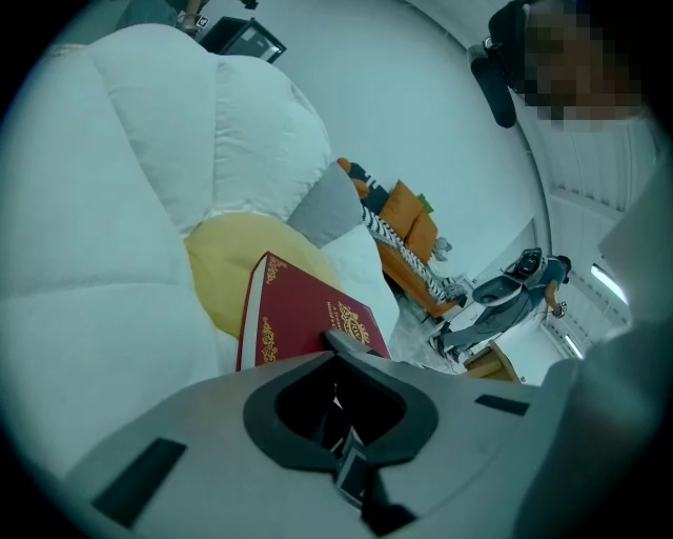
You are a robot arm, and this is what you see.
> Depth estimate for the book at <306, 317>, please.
0.6 feet
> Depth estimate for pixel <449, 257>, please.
6.0 feet
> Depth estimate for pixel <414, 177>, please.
4.6 feet
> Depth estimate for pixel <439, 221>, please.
5.2 feet
